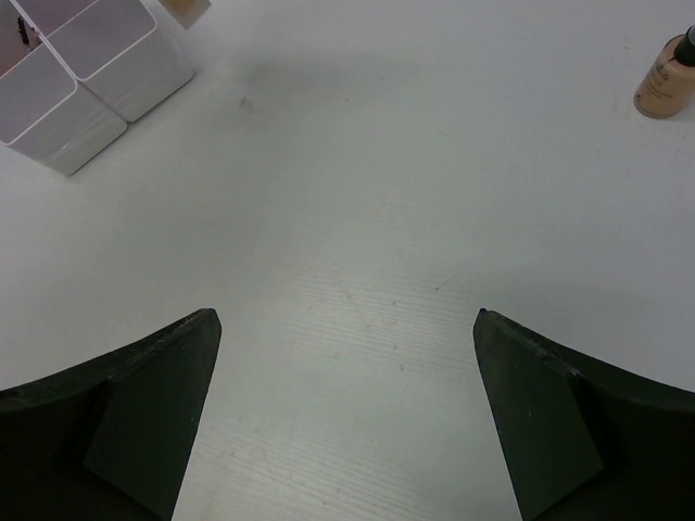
If the goal is to get the white box at pixel column 110, row 42 nearer the photo's vertical midline, should I tap its right or left side?

left

From the camera's perspective, should a hand pushing the bottle at pixel column 667, row 87 sideways away from the gripper start on its right or left side?

left

